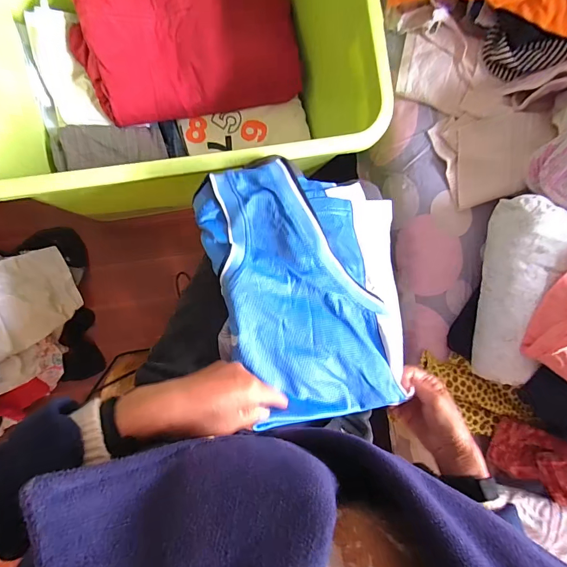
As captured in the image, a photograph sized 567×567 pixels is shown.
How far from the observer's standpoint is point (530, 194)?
20.60 inches

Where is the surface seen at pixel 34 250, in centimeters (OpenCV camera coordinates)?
(-55.7, -6.9, 77.9)

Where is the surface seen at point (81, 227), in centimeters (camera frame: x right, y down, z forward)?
(-49.4, -13.1, 85.9)

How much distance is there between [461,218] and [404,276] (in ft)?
0.41

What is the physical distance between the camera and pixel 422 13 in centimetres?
56.8

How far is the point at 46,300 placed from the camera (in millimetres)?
755

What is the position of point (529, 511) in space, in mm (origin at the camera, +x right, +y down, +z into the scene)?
(369, 344, 511)

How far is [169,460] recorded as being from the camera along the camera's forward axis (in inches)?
5.75

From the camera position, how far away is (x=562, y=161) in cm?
49.8

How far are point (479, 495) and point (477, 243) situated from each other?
1.222 ft

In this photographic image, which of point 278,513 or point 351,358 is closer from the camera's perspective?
point 278,513

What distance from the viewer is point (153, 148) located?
2.498 ft

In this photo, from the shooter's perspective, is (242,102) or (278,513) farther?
(242,102)

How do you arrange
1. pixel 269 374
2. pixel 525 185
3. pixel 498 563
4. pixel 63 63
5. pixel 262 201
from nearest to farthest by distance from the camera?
pixel 498 563
pixel 269 374
pixel 262 201
pixel 525 185
pixel 63 63

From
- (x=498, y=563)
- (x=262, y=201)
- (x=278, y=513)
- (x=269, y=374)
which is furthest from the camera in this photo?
(x=262, y=201)

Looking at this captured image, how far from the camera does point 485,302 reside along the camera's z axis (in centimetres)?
53.5

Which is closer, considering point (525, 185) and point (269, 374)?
point (269, 374)

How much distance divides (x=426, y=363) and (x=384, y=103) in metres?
0.41

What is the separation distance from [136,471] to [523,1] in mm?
692

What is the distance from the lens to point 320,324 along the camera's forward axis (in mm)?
433

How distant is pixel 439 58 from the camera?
578mm

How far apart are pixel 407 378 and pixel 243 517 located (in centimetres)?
38.5

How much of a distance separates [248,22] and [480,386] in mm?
810
